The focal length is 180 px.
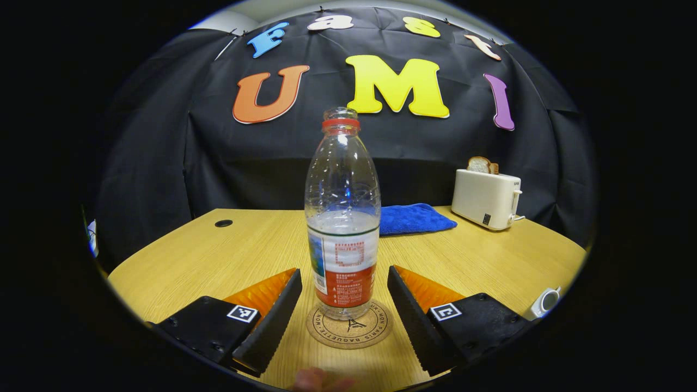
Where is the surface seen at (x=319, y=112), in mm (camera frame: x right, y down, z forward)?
(-85, -292, 456)

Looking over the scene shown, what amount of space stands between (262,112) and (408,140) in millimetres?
482

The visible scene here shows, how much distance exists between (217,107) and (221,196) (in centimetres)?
41.2

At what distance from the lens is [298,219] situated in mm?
464

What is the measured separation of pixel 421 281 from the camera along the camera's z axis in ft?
0.362

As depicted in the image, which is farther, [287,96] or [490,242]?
[287,96]

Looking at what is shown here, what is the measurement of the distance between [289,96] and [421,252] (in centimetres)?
61.4

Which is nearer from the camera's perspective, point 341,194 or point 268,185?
point 341,194

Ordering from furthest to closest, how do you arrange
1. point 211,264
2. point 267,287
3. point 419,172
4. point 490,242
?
1. point 419,172
2. point 490,242
3. point 211,264
4. point 267,287

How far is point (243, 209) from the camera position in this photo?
1.798ft

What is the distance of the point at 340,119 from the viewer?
4.69 inches

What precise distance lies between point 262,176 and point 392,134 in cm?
42.6

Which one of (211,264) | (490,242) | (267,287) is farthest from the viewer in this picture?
(490,242)

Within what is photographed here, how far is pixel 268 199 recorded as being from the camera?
0.528 m

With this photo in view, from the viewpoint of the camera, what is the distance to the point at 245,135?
1.536 feet

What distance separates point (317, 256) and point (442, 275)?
195 millimetres

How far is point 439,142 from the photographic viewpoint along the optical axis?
0.456 m

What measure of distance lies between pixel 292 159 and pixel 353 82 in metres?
0.345

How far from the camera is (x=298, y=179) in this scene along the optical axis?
503 mm

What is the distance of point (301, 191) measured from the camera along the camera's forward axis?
516mm

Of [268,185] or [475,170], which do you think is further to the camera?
[268,185]

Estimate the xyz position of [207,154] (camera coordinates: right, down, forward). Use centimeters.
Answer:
(-55.1, -19.6, 48.8)

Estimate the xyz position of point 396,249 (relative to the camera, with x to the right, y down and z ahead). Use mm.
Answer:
(89, 108, 297)
